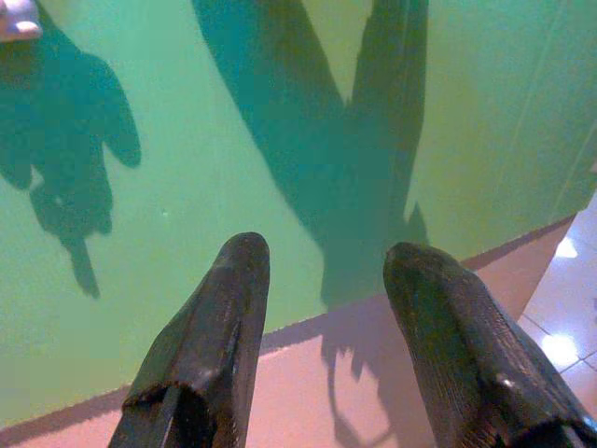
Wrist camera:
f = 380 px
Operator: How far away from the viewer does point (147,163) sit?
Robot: Approx. 0.176 meters.
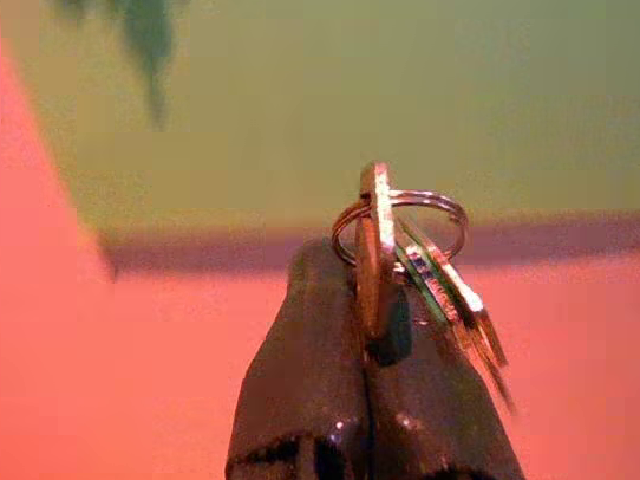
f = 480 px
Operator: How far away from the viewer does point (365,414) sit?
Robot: Approx. 0.062 meters.
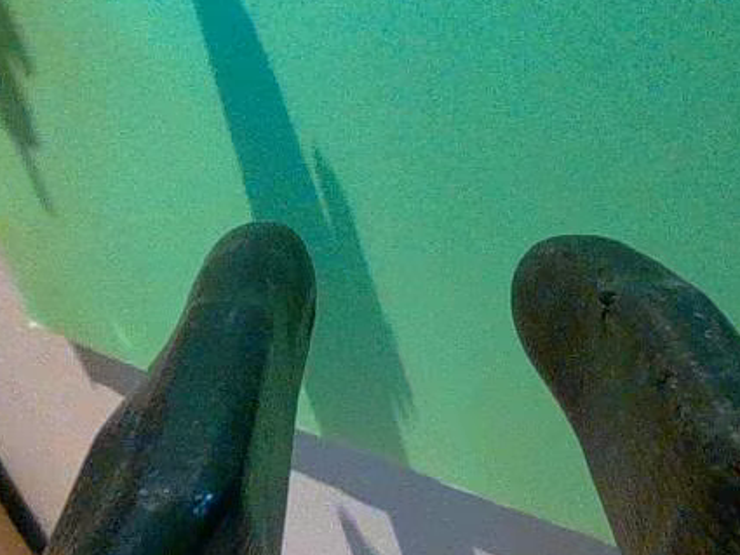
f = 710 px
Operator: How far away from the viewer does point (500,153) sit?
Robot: Approx. 0.180 meters.
